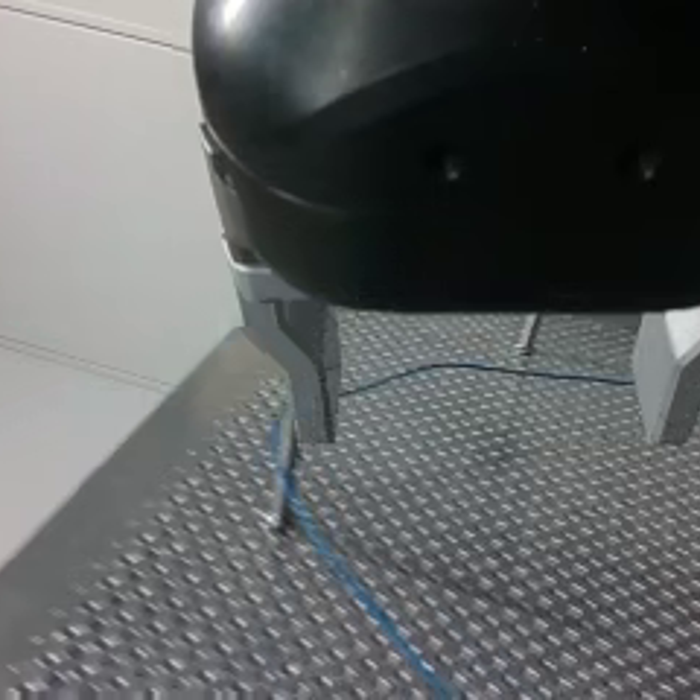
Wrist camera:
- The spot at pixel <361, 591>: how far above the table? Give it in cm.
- 0.0 centimetres
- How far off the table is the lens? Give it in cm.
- 41.2 centimetres
